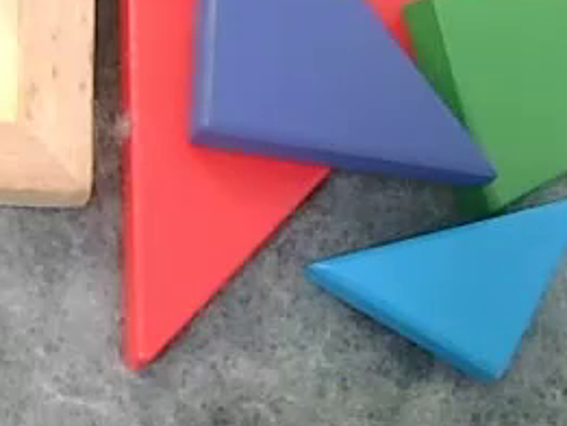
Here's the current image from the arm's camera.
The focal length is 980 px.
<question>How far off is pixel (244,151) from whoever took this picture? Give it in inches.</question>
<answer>around 5.6 inches</answer>
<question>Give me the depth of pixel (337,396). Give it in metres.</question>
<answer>around 0.154 metres</answer>
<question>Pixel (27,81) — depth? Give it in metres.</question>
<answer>around 0.141 metres</answer>
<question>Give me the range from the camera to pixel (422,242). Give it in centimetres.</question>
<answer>around 15.4 centimetres</answer>
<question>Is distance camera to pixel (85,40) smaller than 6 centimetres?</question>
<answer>no</answer>
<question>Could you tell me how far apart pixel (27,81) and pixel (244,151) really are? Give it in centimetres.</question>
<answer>around 3.2 centimetres</answer>
